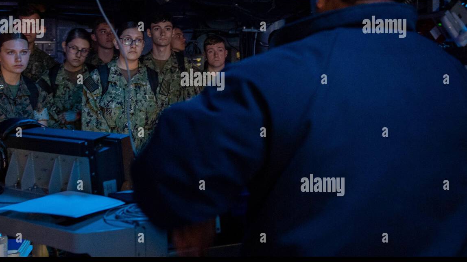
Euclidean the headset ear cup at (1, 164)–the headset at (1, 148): 0.05 m
